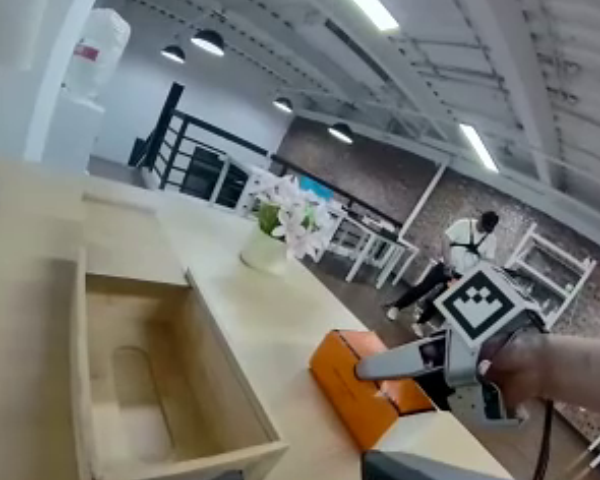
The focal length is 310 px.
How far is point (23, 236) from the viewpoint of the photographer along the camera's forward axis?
0.352 m

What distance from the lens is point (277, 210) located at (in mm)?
612

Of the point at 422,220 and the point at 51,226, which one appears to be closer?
the point at 51,226

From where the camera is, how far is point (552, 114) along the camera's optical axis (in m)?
2.869

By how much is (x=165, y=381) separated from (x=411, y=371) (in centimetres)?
25.0

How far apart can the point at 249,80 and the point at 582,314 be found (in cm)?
678.3

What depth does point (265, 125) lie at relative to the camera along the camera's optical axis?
6202 millimetres

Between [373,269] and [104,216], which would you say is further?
[373,269]

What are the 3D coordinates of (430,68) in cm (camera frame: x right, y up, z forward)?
(160.2, 223.7, 365.3)

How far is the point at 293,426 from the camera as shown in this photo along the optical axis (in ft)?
0.940

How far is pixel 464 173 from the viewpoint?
16.112 ft

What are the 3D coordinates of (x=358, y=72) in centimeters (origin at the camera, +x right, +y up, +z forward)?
(89.6, 266.0, 470.0)

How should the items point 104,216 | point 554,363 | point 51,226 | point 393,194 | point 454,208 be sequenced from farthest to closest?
point 393,194 → point 454,208 → point 51,226 → point 104,216 → point 554,363

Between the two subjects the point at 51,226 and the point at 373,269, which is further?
the point at 373,269

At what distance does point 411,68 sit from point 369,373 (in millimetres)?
4536

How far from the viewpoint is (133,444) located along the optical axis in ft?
0.596

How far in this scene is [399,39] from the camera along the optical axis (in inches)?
135.07

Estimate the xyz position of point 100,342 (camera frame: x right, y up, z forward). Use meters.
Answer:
(-0.196, -0.092, 0.256)

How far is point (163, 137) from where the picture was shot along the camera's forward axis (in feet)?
12.891

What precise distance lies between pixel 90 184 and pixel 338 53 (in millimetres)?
4740

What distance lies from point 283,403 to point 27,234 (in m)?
0.424

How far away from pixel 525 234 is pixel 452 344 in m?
5.059

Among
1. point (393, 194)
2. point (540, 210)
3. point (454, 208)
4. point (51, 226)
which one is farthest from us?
point (393, 194)
